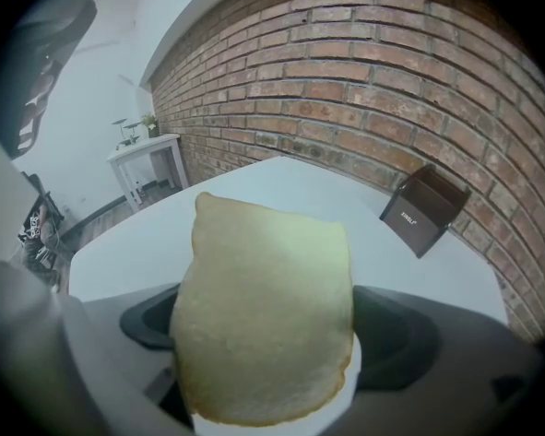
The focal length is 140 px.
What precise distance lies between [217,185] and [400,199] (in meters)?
0.333

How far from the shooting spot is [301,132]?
1.240 feet

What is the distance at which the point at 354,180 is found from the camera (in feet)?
1.143

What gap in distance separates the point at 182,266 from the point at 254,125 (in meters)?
0.526

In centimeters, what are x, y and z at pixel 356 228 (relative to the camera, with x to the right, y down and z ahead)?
(13.2, 1.6, 19.9)

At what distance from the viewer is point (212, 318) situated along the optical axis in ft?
0.208

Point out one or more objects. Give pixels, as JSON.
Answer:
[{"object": "plate", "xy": [355, 359]}]

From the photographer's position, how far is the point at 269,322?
0.218 ft

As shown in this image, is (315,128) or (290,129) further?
(290,129)

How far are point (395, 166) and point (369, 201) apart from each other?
0.124m

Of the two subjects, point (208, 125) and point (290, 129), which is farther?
point (208, 125)

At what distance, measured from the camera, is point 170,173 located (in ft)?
4.939

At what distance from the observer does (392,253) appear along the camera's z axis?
0.161m

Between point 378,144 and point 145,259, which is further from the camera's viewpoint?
point 378,144

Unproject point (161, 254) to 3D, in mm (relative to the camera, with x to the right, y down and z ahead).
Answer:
(-133, 44, 139)

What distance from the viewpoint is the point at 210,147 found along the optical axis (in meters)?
0.714

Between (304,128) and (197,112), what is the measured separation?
686mm

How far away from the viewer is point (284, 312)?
0.233 ft
